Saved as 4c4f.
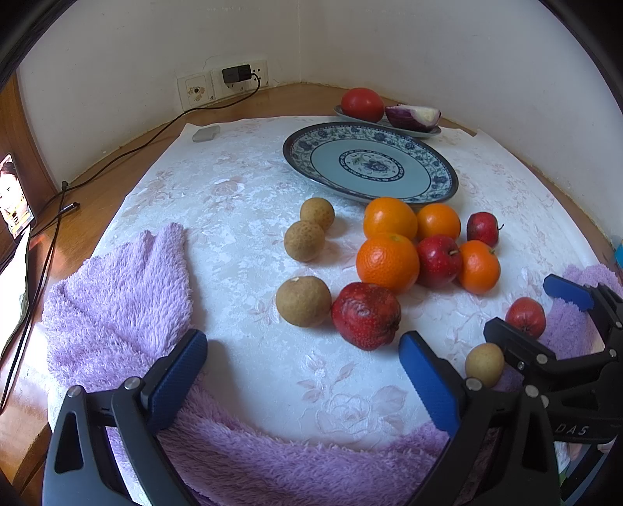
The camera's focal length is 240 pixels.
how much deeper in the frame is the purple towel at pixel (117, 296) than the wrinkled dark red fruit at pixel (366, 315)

about 23 mm

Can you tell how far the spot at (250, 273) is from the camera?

about 141 mm

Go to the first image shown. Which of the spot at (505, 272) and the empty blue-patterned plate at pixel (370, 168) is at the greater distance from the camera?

the empty blue-patterned plate at pixel (370, 168)

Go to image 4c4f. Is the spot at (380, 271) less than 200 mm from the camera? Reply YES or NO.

YES

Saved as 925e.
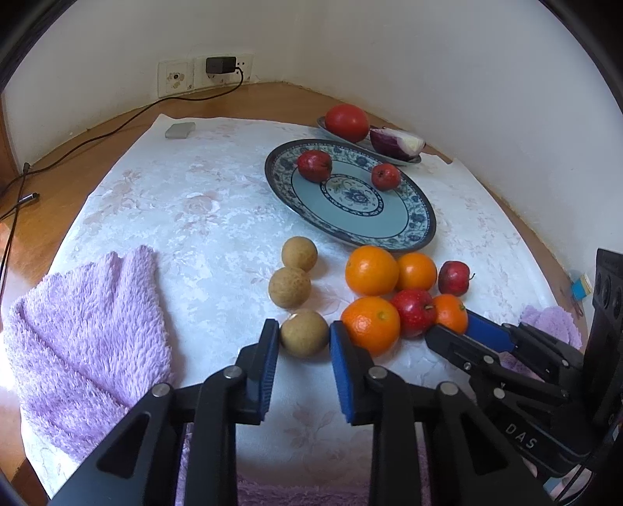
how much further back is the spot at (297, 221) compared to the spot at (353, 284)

about 44 mm

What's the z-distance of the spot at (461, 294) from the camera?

about 164 mm

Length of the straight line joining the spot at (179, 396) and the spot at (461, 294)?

about 200 mm

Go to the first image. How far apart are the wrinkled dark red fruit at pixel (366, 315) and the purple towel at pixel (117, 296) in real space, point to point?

about 147 mm

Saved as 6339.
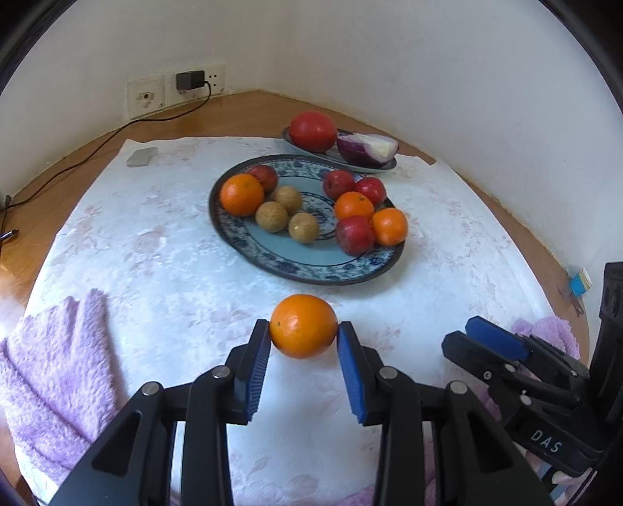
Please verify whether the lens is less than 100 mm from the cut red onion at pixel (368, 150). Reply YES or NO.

NO

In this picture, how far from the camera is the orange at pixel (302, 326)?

about 105 mm

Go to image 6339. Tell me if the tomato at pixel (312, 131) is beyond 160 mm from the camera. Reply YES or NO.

YES

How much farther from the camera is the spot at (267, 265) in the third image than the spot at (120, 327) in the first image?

49 mm

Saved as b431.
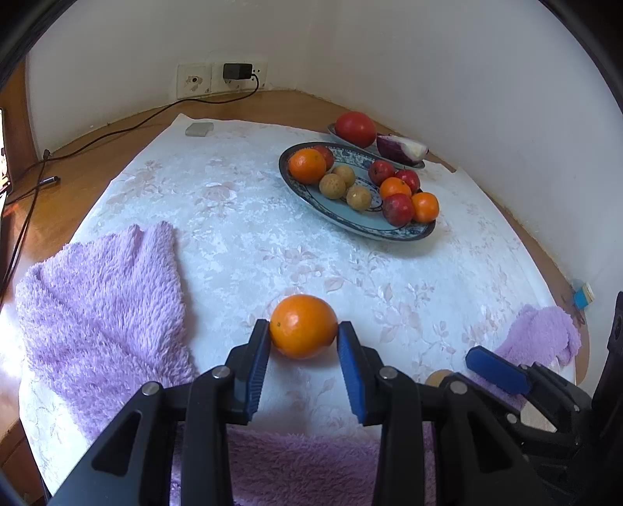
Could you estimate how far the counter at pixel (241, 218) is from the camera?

about 183 mm

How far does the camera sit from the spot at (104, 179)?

about 188 mm

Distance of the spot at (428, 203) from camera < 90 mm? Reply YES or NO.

NO

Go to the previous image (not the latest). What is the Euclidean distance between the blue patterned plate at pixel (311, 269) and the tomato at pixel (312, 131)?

about 203 mm

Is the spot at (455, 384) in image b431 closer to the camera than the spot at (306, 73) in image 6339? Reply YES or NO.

YES

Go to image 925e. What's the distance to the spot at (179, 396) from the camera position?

about 66 mm

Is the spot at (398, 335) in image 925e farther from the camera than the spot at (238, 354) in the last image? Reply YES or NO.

YES

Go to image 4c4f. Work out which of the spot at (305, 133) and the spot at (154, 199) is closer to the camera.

the spot at (154, 199)

